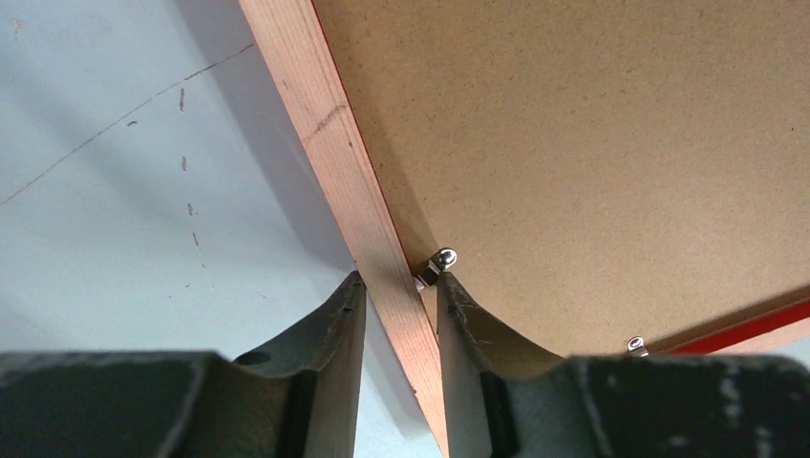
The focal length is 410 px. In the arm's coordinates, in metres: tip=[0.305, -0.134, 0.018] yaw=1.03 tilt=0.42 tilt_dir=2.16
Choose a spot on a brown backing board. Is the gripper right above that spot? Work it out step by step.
Brown backing board: at (586, 128)
Going straight down, the gripper lands at: (403, 281)
Offset right in the picture ≈ 0.063 m
Offset up in the picture ≈ 0.052 m
Picture right, in the arm's axes = (cos(yaw), sin(yaw)) = (cos(1.03), sin(1.03)) = (0.515, 0.857)
Picture up, in the arm's axes = (-sin(yaw), cos(yaw)) = (-0.857, 0.515)
Move = offset right × picture right + offset up × picture up = 0.063 × (0.515, 0.857) + 0.052 × (-0.857, 0.515) = (-0.012, 0.081) m
Target = tip + move = (0.305, -0.134) + (-0.012, 0.081) = (0.293, -0.053) m
Distance to move = √((-0.012)² + 0.081²) = 0.082 m
Lined up (within 0.02 m)? 0.082 ≥ 0.02, so no
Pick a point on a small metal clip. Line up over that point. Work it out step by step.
Small metal clip: at (442, 260)
Going straight down, the gripper lands at: (403, 281)
Offset right in the picture ≈ 0.016 m
Offset up in the picture ≈ 0.005 m
Picture right, in the arm's axes = (cos(yaw), sin(yaw)) = (cos(1.03), sin(1.03)) = (0.515, 0.857)
Picture up, in the arm's axes = (-sin(yaw), cos(yaw)) = (-0.857, 0.515)
Move = offset right × picture right + offset up × picture up = 0.016 × (0.515, 0.857) + 0.005 × (-0.857, 0.515) = (0.004, 0.016) m
Target = tip + move = (0.305, -0.134) + (0.004, 0.016) = (0.309, -0.118) m
Distance to move = √(0.004² + 0.016²) = 0.016 m
Lined up before the move (within 0.02 m)? 0.016 < 0.02, so yes
